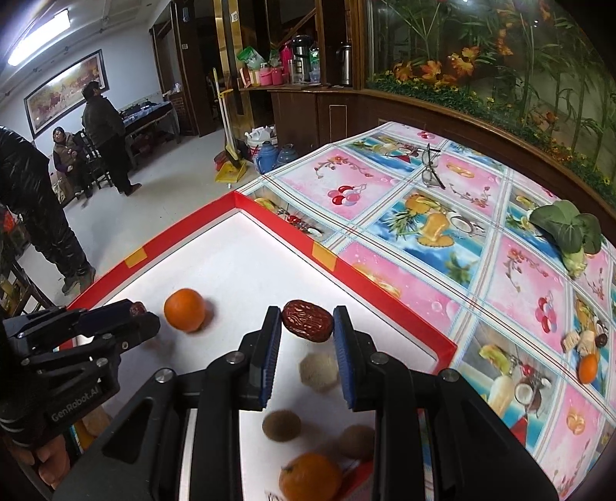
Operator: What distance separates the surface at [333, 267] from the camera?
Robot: Around 7 inches
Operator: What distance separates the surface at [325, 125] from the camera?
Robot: Around 47 inches
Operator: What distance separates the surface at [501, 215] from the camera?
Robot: Around 10 inches
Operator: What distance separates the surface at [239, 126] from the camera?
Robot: Around 71 inches
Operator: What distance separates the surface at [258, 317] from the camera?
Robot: Around 7 inches
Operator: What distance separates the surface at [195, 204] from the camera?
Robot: Around 63 inches
